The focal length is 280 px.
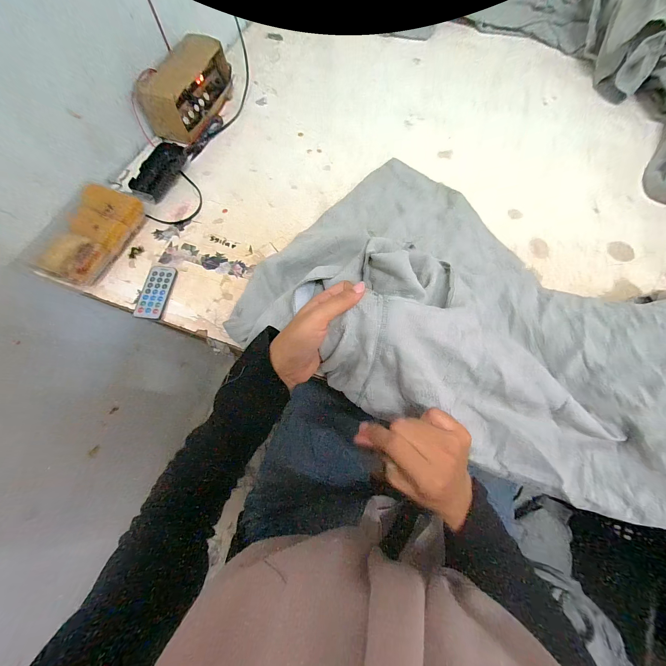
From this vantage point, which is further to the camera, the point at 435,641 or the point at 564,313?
the point at 564,313

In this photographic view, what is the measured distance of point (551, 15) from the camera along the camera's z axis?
584 millimetres

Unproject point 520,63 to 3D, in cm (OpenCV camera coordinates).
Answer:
(37.7, -54.1, 56.4)

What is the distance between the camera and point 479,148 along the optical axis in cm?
50.7

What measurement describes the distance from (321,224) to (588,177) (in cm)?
45.9

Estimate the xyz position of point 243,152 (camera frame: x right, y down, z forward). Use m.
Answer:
(-0.160, -0.323, 0.501)

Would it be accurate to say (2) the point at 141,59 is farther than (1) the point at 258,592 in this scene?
Yes

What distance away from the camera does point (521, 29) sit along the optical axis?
0.614 meters

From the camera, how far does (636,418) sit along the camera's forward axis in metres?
0.294

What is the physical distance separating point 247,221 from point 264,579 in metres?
0.442

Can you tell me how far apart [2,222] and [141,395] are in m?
0.473

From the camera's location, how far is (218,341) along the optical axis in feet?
1.267

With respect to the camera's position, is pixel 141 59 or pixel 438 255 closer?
pixel 438 255

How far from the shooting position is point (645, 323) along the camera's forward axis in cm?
31.8

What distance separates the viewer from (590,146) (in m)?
0.500

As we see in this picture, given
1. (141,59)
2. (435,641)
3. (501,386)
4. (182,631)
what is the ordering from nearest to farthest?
1. (182,631)
2. (435,641)
3. (501,386)
4. (141,59)

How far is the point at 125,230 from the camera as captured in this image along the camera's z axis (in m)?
0.417

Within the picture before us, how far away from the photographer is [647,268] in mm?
405

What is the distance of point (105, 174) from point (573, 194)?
2.514ft

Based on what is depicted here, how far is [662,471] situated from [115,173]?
83.1cm

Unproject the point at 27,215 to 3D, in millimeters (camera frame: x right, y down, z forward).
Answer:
(-424, -164, 390)

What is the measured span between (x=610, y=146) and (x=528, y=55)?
262 mm

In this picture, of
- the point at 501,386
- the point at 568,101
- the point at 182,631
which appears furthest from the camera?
the point at 568,101
